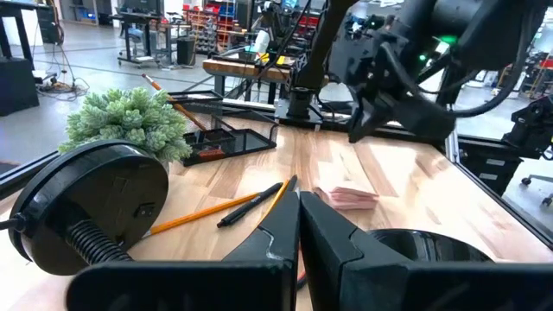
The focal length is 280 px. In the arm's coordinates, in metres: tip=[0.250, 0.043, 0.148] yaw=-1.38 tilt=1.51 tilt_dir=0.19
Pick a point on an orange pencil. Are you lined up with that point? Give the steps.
Orange pencil: pixel (212, 212)
Going straight down, the gripper lands: below the picture
Gap right in the picture: about -0.081 m
Gap up in the picture: about 0.209 m
Picture right, in the arm's axes = (cos(yaw), sin(yaw)) = (cos(-1.38), sin(-1.38)) = (0.190, -0.982)
Picture up, in the arm's axes = (-sin(yaw), cos(yaw)) = (0.982, 0.190)
Move = gap right * picture right + gap up * picture up = -0.081 * (0.190, -0.982) + 0.209 * (0.982, 0.190) = (0.190, 0.119) m
Target = tip + move = (0.250, 0.043) + (0.190, 0.119) = (0.440, 0.162) m
Distance to move = sqrt(0.190^2 + 0.119^2) = 0.224 m
Lined up (within 0.02 m)? 0.224 >= 0.02, so no
